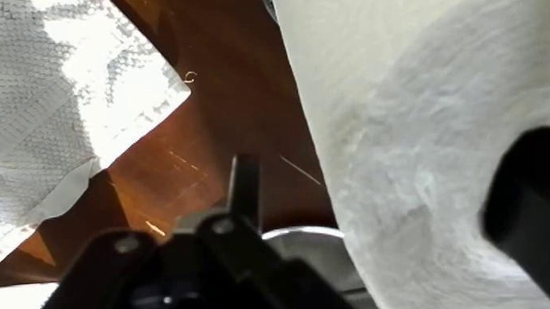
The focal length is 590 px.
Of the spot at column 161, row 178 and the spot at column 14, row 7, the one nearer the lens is the spot at column 14, row 7.
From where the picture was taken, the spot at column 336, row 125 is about 15.2 centimetres away.
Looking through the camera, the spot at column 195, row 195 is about 48.4 centimetres away.
